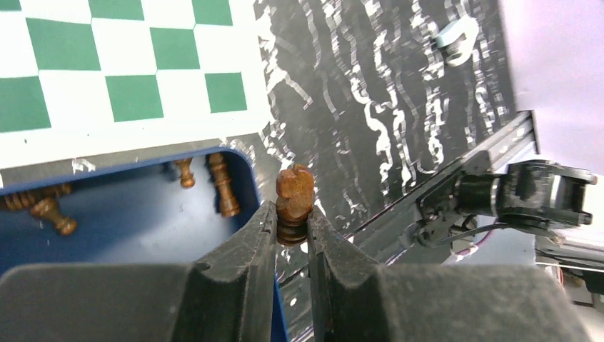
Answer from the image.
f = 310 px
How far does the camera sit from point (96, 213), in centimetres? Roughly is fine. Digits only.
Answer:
22
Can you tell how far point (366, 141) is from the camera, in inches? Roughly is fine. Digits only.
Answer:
15
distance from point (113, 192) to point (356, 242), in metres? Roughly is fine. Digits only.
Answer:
0.26
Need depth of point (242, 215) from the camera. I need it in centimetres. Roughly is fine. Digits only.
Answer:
27
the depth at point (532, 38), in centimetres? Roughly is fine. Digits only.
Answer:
56
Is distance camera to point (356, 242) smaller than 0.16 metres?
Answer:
No
